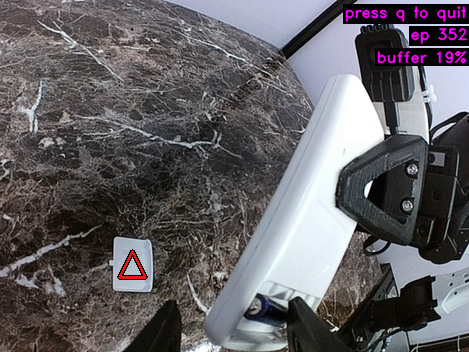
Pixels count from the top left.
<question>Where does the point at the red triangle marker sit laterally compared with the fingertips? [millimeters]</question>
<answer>Left by 90 mm.</answer>
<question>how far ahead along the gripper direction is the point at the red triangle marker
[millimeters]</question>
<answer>About 94 mm.</answer>
